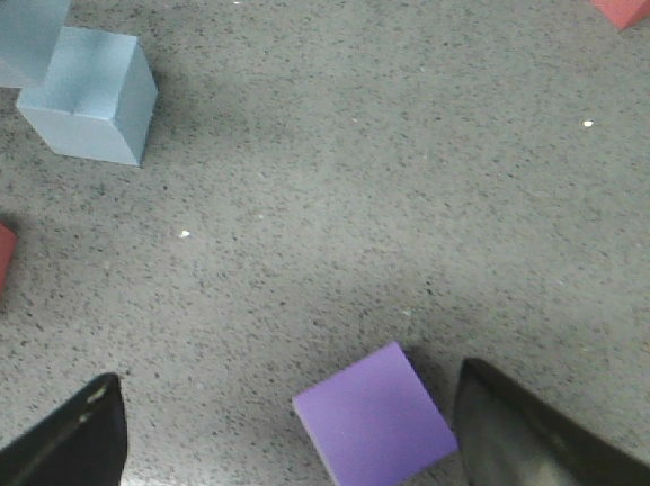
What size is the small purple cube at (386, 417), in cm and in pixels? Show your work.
Actual span ≈ 6.1 cm
Endpoints: (319, 455), (428, 395)
Span in the image = √((428 − 319)² + (455 − 395)²) = 124 px
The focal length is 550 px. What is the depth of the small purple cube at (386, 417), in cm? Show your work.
Distance = focal length × actual span / span in the image = 550 × 6.1 / 124 = 27.1 cm
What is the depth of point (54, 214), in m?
0.37
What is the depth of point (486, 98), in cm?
40.1
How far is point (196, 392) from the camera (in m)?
0.34
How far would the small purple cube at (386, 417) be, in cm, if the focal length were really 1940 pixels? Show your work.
Distance = focal length × actual span / span in the image = 1940 × 6.1 / 124 = 95.4 cm
